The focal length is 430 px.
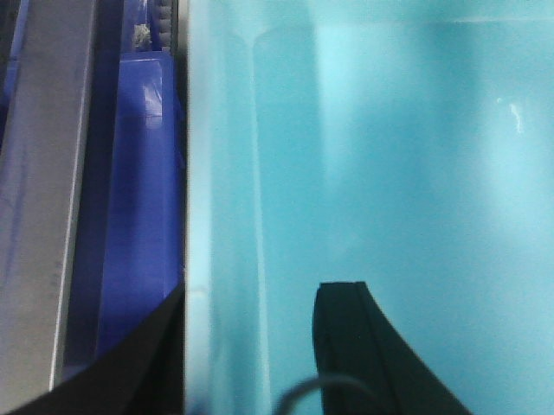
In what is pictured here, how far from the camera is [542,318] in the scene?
18.1 cm

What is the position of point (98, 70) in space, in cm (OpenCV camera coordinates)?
(-9.2, -6.5, 23.5)

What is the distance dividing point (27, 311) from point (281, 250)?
0.113 meters

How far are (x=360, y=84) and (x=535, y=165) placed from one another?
0.279ft

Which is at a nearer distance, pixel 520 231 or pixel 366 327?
pixel 366 327

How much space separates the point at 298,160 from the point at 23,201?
127 millimetres

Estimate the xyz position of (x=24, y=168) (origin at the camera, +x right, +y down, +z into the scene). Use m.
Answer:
(-0.114, -0.010, 0.203)

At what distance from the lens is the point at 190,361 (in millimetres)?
101

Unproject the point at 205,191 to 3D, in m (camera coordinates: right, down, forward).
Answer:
(-0.019, 0.001, 0.131)

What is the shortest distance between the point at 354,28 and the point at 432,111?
0.175 ft

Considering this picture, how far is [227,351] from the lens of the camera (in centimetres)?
13.5

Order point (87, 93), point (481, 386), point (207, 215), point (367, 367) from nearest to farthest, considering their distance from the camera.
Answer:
1. point (367, 367)
2. point (207, 215)
3. point (481, 386)
4. point (87, 93)

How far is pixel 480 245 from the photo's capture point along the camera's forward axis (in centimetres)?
18.7

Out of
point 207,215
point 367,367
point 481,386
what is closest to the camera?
point 367,367

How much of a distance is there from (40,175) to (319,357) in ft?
0.538

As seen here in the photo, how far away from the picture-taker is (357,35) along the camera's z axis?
0.665 feet

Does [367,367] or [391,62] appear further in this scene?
[391,62]

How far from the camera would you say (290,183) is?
0.202 metres

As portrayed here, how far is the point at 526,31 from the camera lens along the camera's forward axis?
19.8 cm

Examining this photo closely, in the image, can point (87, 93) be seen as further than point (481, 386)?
Yes

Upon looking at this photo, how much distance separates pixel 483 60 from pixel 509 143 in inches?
1.60

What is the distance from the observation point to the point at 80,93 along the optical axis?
8.66 inches

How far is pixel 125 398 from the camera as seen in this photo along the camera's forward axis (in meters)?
0.070
